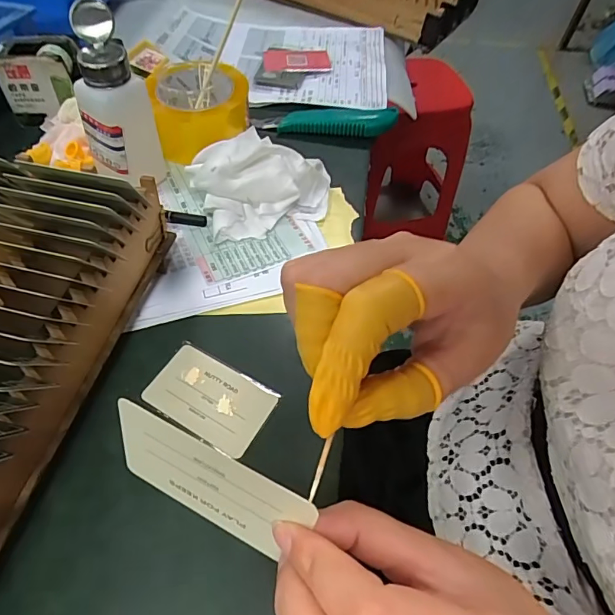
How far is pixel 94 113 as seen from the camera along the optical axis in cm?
36.9

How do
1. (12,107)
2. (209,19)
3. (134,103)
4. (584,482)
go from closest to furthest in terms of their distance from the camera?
(584,482), (134,103), (12,107), (209,19)

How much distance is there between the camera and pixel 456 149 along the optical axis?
1.261 meters

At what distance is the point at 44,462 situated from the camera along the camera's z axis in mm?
261

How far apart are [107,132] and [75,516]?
0.303 m

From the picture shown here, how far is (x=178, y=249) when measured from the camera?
1.306 feet

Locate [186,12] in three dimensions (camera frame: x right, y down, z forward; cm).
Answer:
(-17.3, -41.5, 62.9)

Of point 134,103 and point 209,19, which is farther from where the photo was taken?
point 209,19

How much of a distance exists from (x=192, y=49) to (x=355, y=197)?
0.981ft

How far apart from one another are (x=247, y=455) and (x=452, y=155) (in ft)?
3.886

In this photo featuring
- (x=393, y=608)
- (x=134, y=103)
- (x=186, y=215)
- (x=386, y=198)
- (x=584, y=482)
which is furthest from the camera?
(x=386, y=198)

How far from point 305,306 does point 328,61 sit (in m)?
0.539

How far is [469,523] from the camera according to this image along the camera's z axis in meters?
0.365

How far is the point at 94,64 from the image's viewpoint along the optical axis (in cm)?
34.6

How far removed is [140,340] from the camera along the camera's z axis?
341mm

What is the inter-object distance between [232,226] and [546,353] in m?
0.262

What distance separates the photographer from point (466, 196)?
162.1 cm

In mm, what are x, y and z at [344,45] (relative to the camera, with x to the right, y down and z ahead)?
(44, -351, 625)

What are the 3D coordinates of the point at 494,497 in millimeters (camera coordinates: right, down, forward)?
(136, 141, 359)

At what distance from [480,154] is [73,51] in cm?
155.3

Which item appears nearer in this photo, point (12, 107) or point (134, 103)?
point (134, 103)

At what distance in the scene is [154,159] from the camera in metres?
0.440

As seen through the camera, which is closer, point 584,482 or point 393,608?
point 393,608
